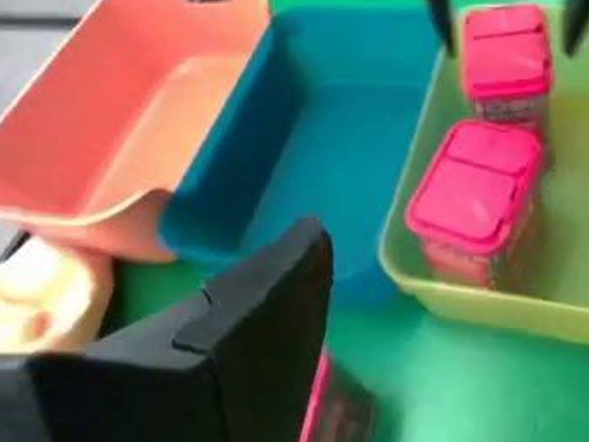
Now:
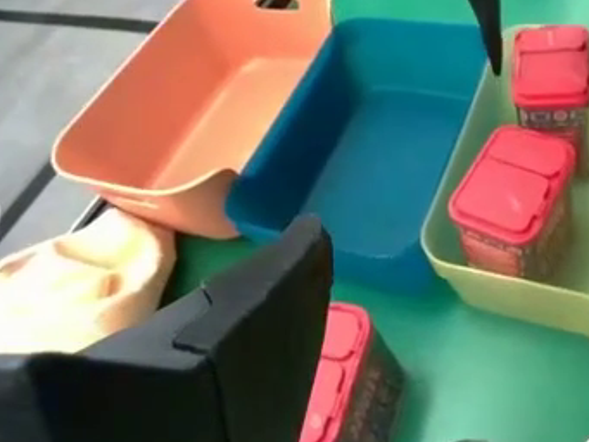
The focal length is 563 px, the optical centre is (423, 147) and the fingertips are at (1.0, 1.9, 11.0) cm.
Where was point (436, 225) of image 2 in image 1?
[394, 237]
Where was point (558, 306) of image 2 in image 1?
[532, 316]
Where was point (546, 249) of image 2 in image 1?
[516, 253]
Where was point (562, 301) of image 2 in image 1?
[536, 311]
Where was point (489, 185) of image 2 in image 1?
[450, 189]
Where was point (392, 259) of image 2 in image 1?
[351, 277]
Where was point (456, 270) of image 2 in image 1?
[420, 285]
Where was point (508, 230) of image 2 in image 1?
[473, 239]
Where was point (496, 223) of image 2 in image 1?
[460, 232]
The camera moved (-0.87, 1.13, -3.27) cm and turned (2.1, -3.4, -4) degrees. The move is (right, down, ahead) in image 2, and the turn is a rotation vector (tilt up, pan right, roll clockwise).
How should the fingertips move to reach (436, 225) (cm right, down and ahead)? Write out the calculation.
Match in image 1: (394, 237)
Lens distortion: small
Corrected for the turn = (394, 237) rotated by (-2.1, 3.4, 4) degrees = (420, 257)
Parallax in y = 257 - 225 = 32 px
Pixels from centre = 257 - 147 = 110 px
Depth = (focal length × move down - pixels from centre × move ahead) / parallax = (563 × 1.13 - 110 × (-3.27)) / 32 = (636.19 - (-359.7)) / 32 = 995.89 / 32 = 31.1 cm
Right of the camera = (x - centre x) × depth / focal length = (436 - 423) × 31.1 / 563 = 0.7 cm
Down from the camera = (y - centre y) × depth / focal length = (225 - 147) × 31.1 / 563 = 4.3 cm
From the fingertips = (right, down, depth) - fingertips = (0.7, 4.3, 31.1) - (1.0, 1.9, 11.0) = (-0.3, 2.4, 20.1) cm
Is that point where the fingertips would close? no
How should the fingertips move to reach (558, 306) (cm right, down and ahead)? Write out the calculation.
Match in image 1: (532, 316)
Lens distortion: small
Corrected for the turn = (532, 316) rotated by (-2.1, 3.4, 4) degrees = (555, 350)
Parallax in y = 350 - 306 = 44 px
Pixels from centre = 350 - 147 = 203 px
Depth = (focal length × move down - pixels from centre × move ahead) / parallax = (563 × 1.13 - 203 × (-3.27)) / 44 = (636.19 - (-663.81)) / 44 = 1300 / 44 = 29.5 cm
Right of the camera = (x - centre x) × depth / focal length = (558 - 423) × 29.5 / 563 = 7.1 cm
Down from the camera = (y - centre y) × depth / focal length = (306 - 147) × 29.5 / 563 = 8.3 cm
From the fingertips = (right, down, depth) - fingertips = (7.1, 8.3, 29.5) - (1.0, 1.9, 11.0) = (6.1, 6.4, 18.5) cm
Is that point where the fingertips would close? no
